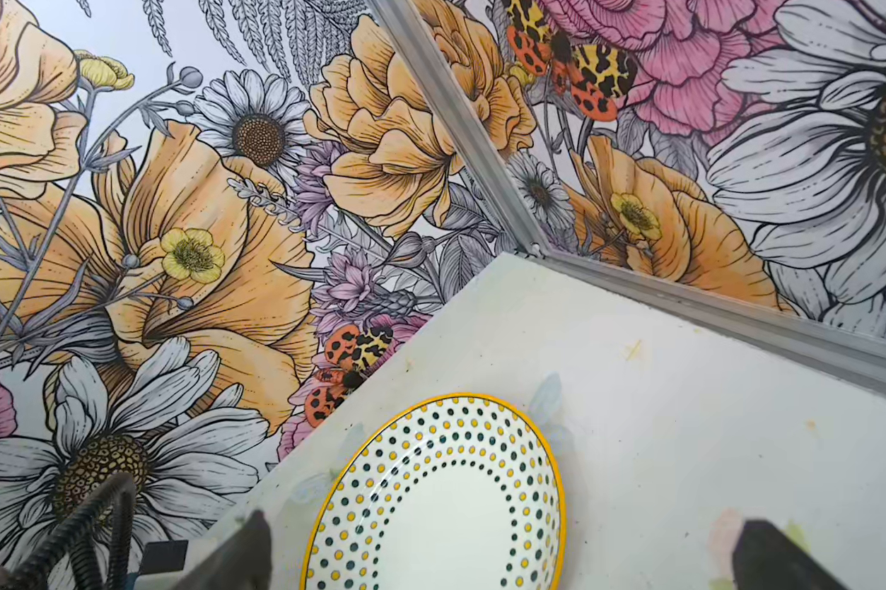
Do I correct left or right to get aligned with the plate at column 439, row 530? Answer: left
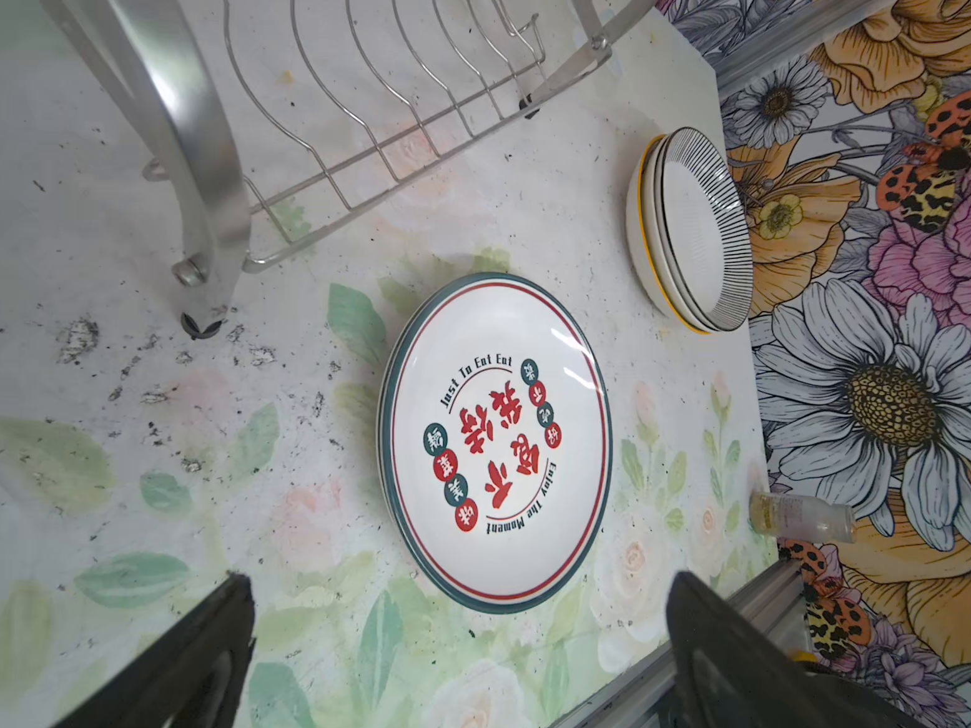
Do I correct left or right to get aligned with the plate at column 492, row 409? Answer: right
